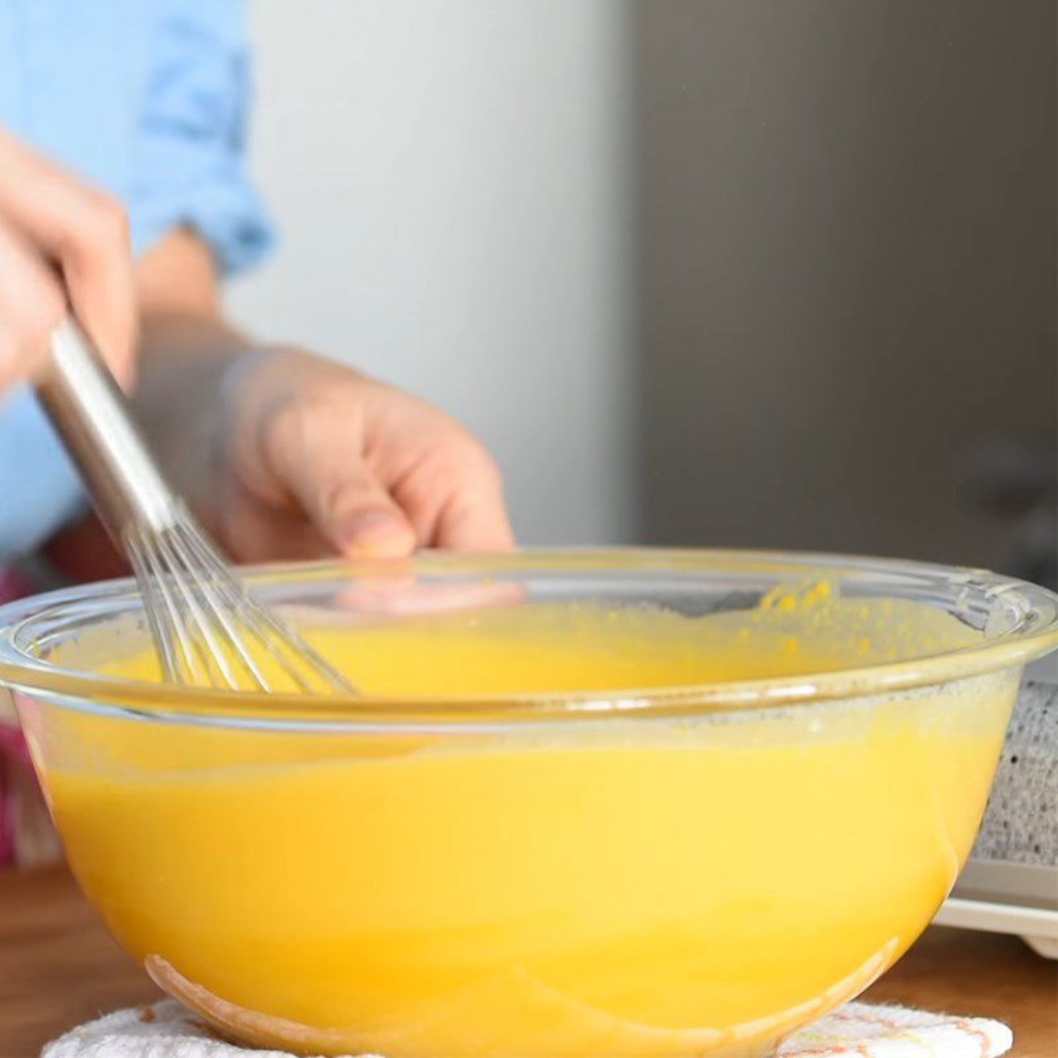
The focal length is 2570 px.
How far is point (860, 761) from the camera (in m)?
0.591
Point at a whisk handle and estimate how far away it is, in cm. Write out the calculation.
Pixel: (102, 435)
Edge pixels: (54, 332), (150, 528)
Span in the image = √((150 - 54)² + (528 - 332)²) = 218 px
Real span ≈ 6.0 cm
Distance = focal length × real span / span in the image = 2570 × 6.0 / 218 = 70.7 cm
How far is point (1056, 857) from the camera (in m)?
0.723
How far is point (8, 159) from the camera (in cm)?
76.6
